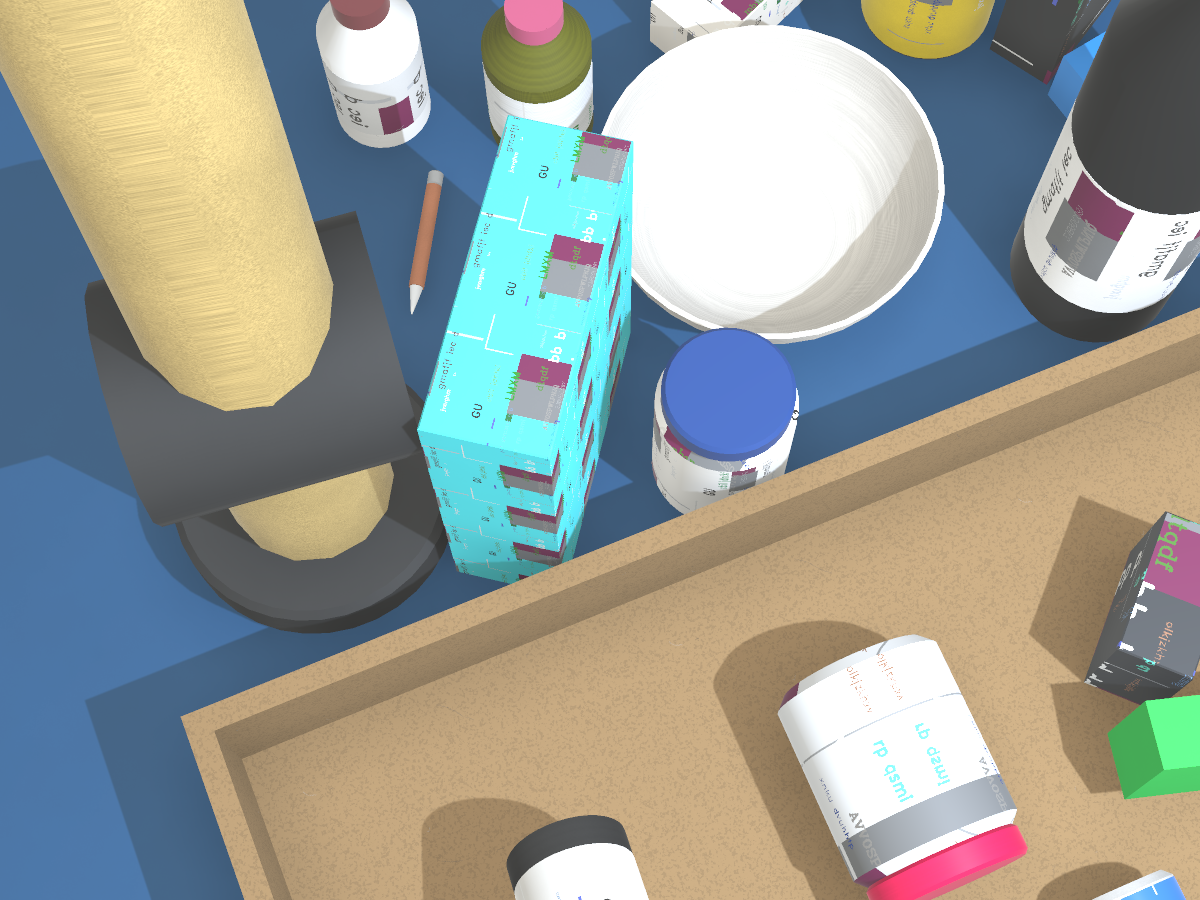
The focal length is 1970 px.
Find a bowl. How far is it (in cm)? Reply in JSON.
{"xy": [776, 182], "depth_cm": 109.2}
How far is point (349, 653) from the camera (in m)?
0.933
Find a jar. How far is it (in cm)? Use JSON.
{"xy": [722, 417], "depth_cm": 93.3}
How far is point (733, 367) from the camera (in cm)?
94.2
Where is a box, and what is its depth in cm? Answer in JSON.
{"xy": [1153, 617], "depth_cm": 93.6}
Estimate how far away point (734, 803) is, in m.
0.980
